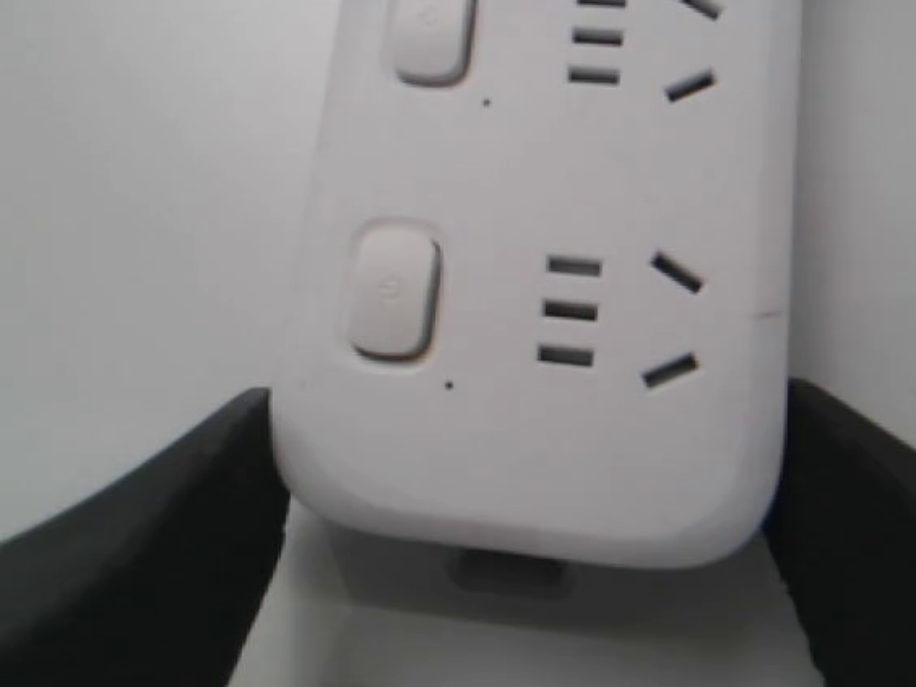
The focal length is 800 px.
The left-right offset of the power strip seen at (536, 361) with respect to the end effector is 1 mm right.
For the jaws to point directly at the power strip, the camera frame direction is up.
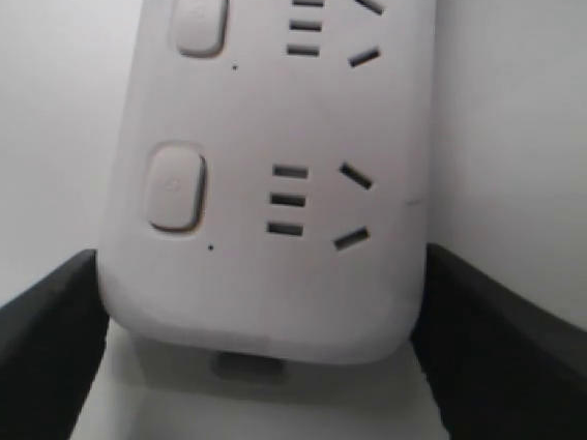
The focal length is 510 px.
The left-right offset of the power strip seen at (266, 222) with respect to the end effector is 1 mm right.
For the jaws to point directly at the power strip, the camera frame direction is up.
